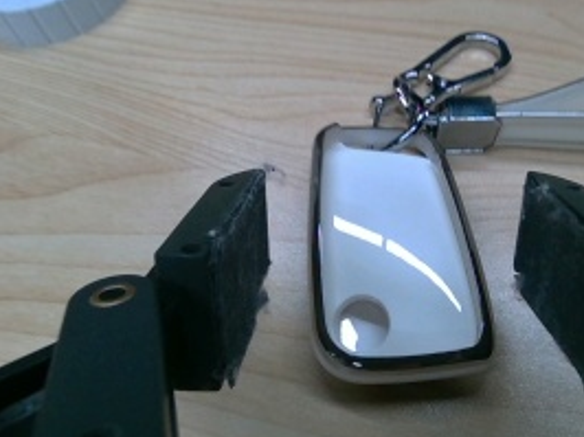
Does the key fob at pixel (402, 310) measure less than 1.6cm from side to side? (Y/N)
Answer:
N
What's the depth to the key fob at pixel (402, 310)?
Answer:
10.8cm
